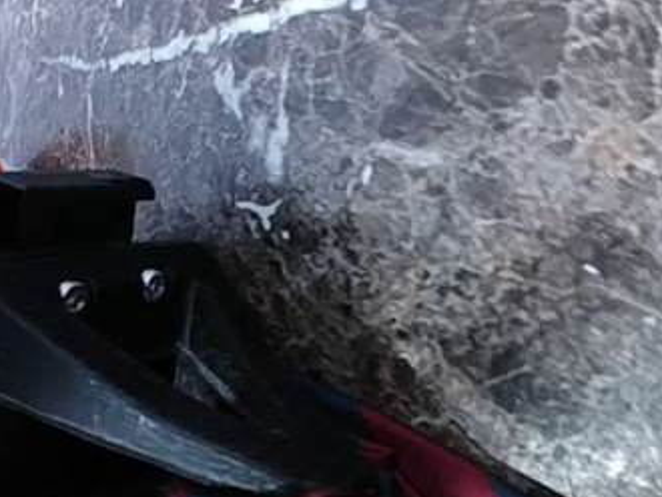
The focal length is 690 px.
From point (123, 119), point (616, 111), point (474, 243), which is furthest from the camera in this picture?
point (123, 119)

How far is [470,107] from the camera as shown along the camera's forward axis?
11.1cm

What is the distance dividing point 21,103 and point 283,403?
0.981ft

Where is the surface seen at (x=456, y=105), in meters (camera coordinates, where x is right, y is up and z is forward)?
(0.021, 0.024, 0.114)

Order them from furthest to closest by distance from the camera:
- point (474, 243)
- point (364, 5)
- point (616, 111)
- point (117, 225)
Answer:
point (117, 225) → point (364, 5) → point (474, 243) → point (616, 111)

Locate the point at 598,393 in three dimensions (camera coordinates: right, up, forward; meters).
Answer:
(0.038, -0.020, 0.091)

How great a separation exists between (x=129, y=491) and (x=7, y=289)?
66 mm

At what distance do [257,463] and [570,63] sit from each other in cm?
7.8

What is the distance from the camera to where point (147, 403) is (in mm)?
107

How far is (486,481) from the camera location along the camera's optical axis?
4.01 inches

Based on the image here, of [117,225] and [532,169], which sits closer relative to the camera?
[532,169]

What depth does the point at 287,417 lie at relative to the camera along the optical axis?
118 mm

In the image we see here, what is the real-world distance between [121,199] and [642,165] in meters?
0.120

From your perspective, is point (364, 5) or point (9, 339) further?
point (364, 5)

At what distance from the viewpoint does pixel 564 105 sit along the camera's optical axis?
0.318ft

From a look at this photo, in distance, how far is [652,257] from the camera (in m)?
0.086

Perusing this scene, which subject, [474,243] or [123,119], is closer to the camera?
[474,243]

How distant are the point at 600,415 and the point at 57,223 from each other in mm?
121

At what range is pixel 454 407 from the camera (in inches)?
4.44

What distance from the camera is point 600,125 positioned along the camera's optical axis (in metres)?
0.092

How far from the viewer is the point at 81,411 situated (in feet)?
0.354

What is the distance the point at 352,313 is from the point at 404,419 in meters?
0.024

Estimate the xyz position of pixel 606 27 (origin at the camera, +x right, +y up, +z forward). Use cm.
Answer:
(4.0, 3.3, 9.1)
